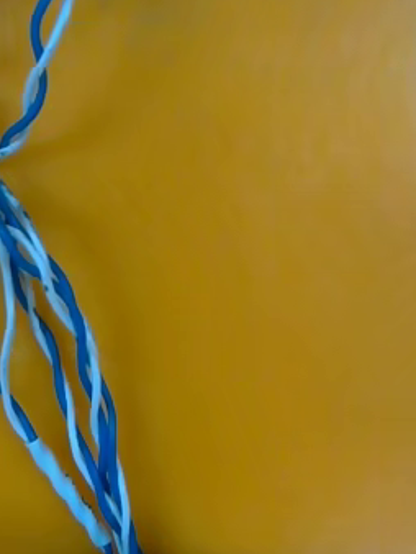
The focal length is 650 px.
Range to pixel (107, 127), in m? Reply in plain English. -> Pixel (107, 127) sits 0.087 m from the camera.
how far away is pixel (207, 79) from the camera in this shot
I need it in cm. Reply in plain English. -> Along the camera's viewing axis, pixel (207, 79) is 8.7 cm out.
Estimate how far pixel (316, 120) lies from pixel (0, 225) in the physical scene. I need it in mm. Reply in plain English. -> Measured point to point, pixel (0, 225) and pixel (316, 120) are 45 mm apart.
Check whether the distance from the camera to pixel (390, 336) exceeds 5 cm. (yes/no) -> yes
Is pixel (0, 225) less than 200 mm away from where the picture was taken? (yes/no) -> yes
